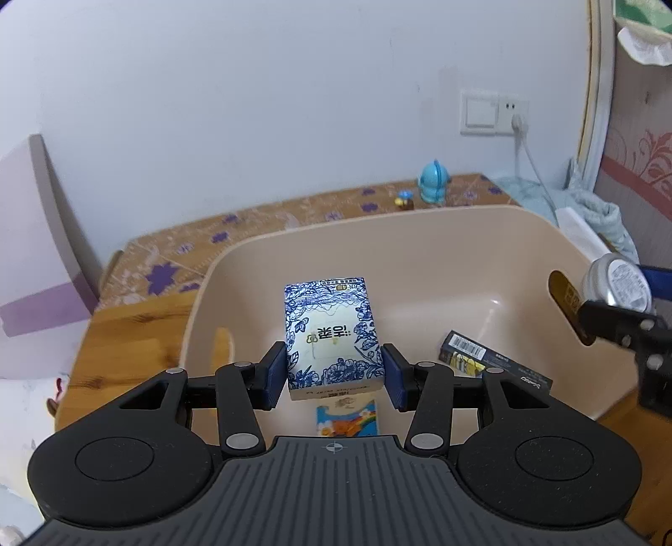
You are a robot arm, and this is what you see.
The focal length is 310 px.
In this photo, of pixel <122, 318> and pixel <595, 298>, the one closer to the camera is pixel <595, 298>.
Looking at pixel <550, 62> and pixel <389, 347>, the one further back is pixel <550, 62>.
The offset in depth of pixel <83, 155> relative to pixel <300, 415> is 14.5 centimetres.
From where the picture was taken, pixel <154, 94> is about 37.8 centimetres away.
Measured point to point, pixel <550, 62> and pixel <300, 415> are 77.4 centimetres apart.
